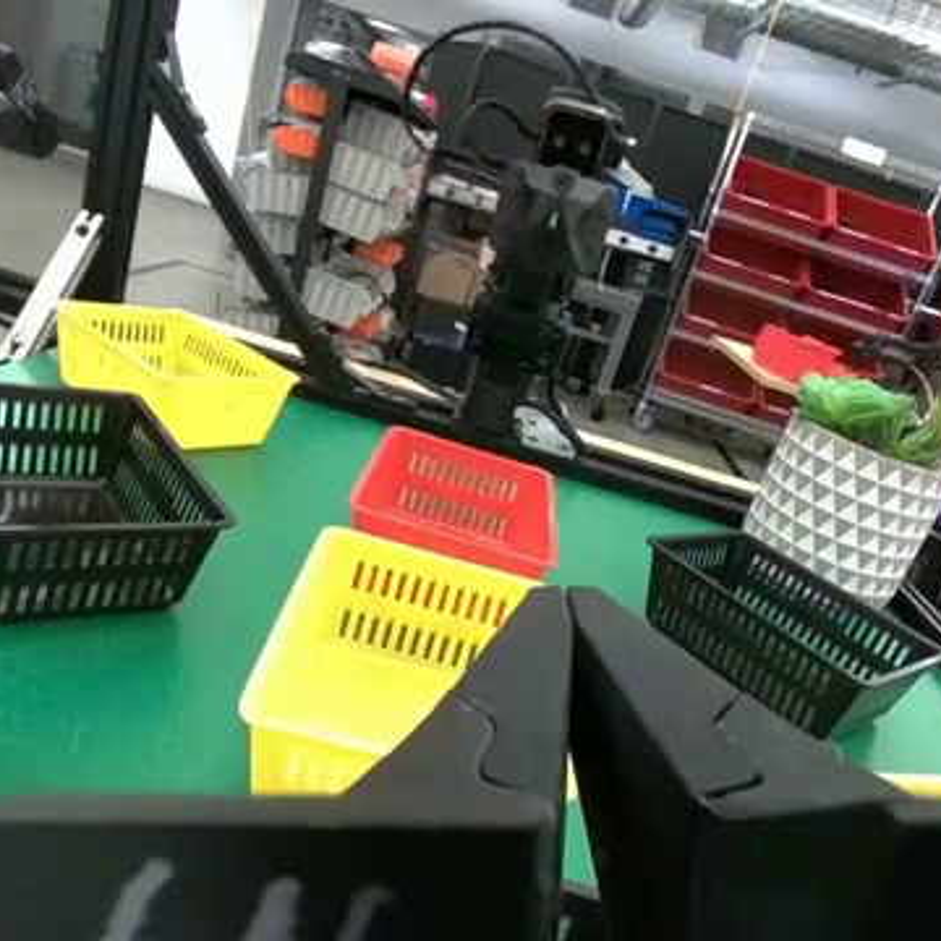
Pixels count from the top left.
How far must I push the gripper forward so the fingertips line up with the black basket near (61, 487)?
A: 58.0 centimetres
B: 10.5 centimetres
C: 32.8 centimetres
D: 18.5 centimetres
C: 32.8 centimetres
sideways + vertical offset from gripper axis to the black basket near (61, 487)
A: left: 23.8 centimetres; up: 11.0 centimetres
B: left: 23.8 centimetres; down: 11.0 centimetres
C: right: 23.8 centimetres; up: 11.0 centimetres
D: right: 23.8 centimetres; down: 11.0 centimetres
B: left: 23.8 centimetres; down: 11.0 centimetres
